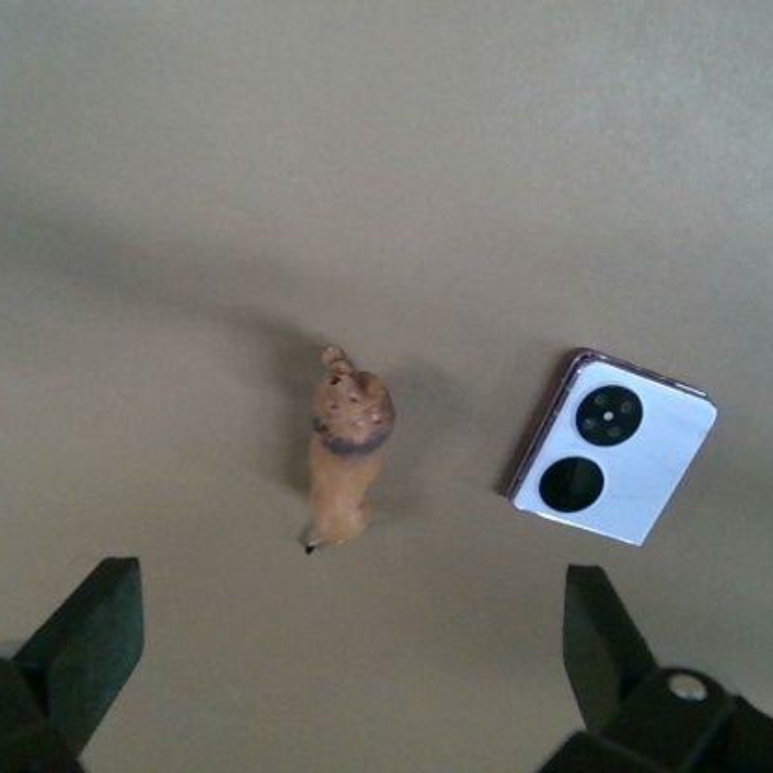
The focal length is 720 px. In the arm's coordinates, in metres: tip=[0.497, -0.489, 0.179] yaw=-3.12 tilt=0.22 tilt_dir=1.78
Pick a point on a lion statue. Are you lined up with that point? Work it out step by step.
Lion statue: pixel (348, 448)
Going straight down, the gripper lands at: (358, 418)
Error right in the picture ≈ -0.004 m
Error up in the picture ≈ -0.014 m
Picture right, in the arm's axes = (cos(yaw), sin(yaw)) = (cos(-3.12), sin(-3.12)) = (-1.000, -0.022)
Picture up, in the arm's axes = (-sin(yaw), cos(yaw)) = (0.022, -1.000)
Move = error right × picture right + error up × picture up = -0.004 × (-1.000, -0.022) + (-0.014) × (0.022, -1.000) = (0.004, 0.014) m
Target = tip + move = (0.497, -0.489) + (0.004, 0.014) = (0.501, -0.475) m
Length of the move = √(0.004² + 0.014²) = 0.015 m
Lined up (within 0.02 m)? 0.015 < 0.02, so yes
